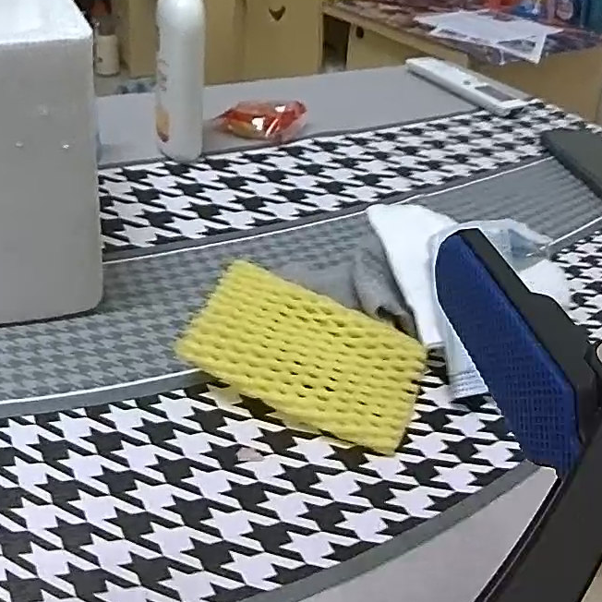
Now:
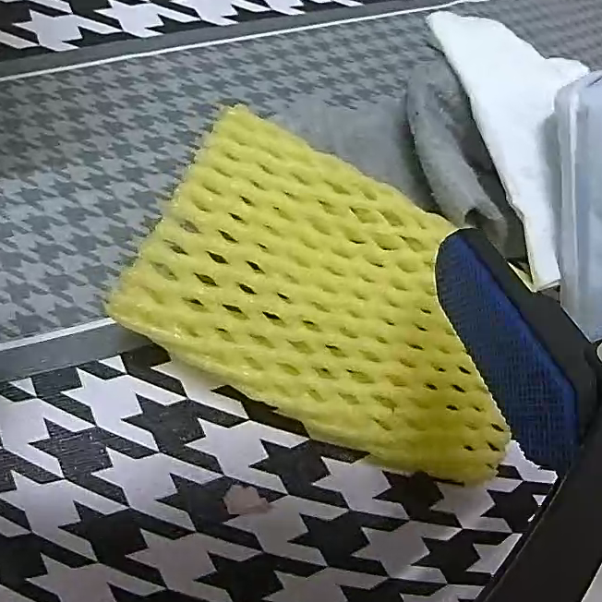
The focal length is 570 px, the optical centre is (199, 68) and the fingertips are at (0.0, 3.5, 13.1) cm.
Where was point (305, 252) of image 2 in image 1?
[277, 327]
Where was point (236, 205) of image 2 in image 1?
[239, 304]
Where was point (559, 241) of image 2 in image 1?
[438, 323]
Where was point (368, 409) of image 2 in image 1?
[319, 405]
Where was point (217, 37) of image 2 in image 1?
[241, 236]
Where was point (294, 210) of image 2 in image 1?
[271, 307]
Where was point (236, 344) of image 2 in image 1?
[241, 367]
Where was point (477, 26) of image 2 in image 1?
[401, 209]
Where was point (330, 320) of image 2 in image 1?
[291, 360]
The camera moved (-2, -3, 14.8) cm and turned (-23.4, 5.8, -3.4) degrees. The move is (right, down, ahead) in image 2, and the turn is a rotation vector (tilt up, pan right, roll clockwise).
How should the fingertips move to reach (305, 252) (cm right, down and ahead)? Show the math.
In image 1: (277, 327)
Lens distortion: too large to triangulate
Estimated depth ≈ 13.5 cm
Right of the camera ≈ 2.6 cm
Down from the camera ≈ 4.6 cm
Offset = (right, down, depth) − fingertips = (2.6, 4.6, 13.5) − (0.0, 3.5, 13.1) = (2.6, 1.1, 0.4) cm
If I closed now, would that point be between the fingertips? maybe
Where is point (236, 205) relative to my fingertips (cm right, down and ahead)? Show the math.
In image 1: (239, 304)
Lens distortion: too large to triangulate
Estimated depth ≈ 13.7 cm
Right of the camera = (x − centre x) × depth / focal length = (236 − 199) × 13.7 / 570 = 0.9 cm
Down from the camera = (y − centre y) × depth / focal length = (205 − 68) × 13.7 / 570 = 3.3 cm
Offset = (right, down, depth) − fingertips = (0.9, 3.3, 13.7) − (0.0, 3.5, 13.1) = (0.9, -0.2, 0.6) cm
If I closed now, would that point be between the fingertips? maybe
